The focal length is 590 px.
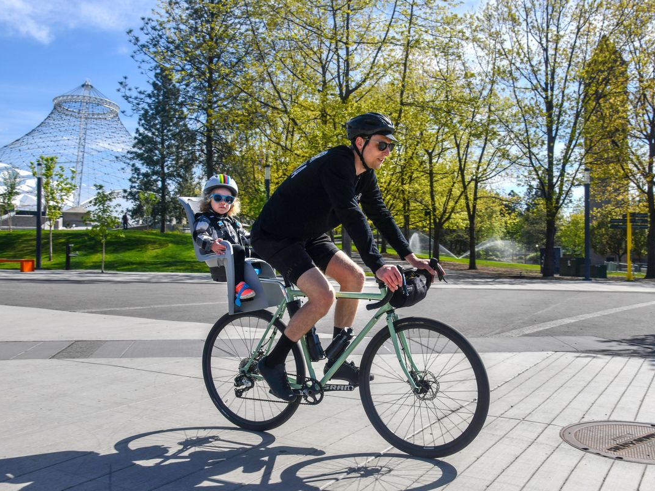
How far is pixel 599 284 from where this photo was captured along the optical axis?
69.5 feet

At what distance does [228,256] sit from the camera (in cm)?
371

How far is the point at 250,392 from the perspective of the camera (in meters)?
3.88

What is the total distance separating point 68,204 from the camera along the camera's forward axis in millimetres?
32245

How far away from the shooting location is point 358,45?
2479 centimetres

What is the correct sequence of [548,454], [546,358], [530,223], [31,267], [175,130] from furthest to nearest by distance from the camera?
[530,223], [175,130], [31,267], [546,358], [548,454]

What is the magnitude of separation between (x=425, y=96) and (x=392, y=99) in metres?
3.25

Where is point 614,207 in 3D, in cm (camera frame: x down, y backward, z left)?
(-224, -3431, -1677)

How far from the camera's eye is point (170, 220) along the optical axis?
2262 inches

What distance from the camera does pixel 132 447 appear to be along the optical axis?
341 centimetres

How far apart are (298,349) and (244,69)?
24399 millimetres

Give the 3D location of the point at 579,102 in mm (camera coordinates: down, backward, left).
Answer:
(-7015, -28792, -12347)

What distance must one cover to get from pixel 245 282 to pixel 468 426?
160 centimetres

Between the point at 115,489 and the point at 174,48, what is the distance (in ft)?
93.5

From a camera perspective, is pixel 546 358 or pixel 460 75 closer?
pixel 546 358

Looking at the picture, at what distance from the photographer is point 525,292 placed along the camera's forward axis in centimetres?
1655

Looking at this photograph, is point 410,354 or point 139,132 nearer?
point 410,354

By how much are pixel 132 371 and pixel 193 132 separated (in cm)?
3074

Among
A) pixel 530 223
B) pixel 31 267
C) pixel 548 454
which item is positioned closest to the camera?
pixel 548 454

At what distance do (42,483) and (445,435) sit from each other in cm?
206

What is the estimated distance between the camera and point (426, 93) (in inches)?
1193

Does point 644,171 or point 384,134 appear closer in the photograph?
point 384,134

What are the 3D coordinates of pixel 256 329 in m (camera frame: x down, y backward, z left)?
(0.55, -3.88, 0.47)
